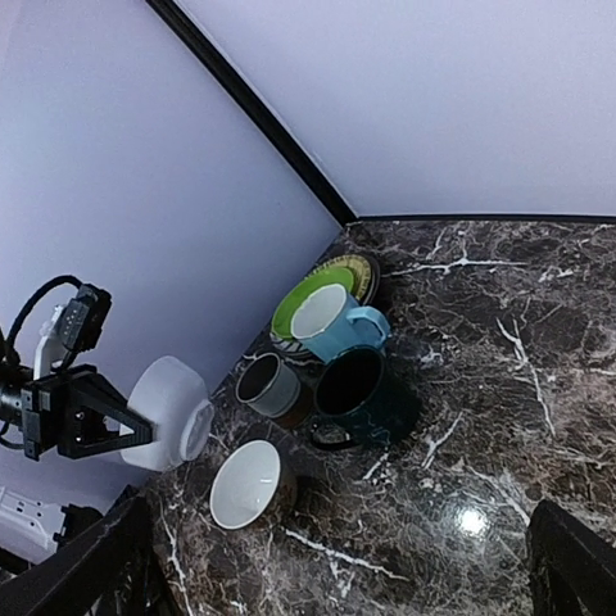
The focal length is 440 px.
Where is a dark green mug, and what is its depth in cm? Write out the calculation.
Position in the image: (358, 377)
Edge pixels: (315, 398), (417, 398)
Size in the image = 417 - 315 = 102 px
Actual size ≈ 11.1 cm
Distance from the camera = focal length * actual size / size in the image = 440 * 11.1 / 102 = 47.9 cm
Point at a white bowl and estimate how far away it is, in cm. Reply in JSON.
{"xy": [253, 487], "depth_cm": 50.0}
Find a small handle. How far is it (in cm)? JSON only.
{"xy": [365, 313], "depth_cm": 48.2}
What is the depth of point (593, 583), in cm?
6.3
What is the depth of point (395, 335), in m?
0.582
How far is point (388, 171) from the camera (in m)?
0.737
